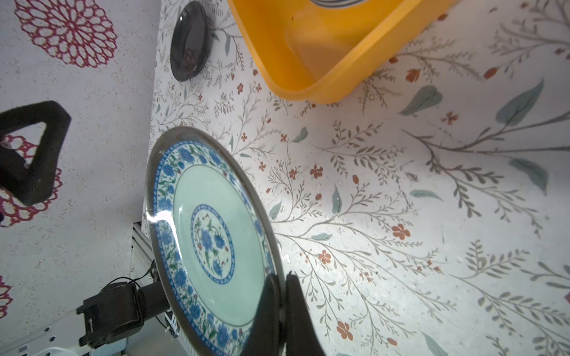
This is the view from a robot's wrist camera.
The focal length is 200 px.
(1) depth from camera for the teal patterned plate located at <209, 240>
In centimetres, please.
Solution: 14.7 centimeters.
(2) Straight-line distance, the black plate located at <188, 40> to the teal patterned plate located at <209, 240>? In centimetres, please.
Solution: 45.3 centimeters.
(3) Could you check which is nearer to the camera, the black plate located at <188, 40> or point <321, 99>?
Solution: Point <321, 99>.
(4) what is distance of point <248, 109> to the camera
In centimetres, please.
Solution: 32.3 centimeters.
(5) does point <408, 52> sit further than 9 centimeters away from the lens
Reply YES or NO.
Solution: YES.
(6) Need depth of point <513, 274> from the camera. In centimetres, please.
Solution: 14.5 centimeters.
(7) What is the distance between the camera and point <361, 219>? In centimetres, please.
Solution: 21.1 centimeters.
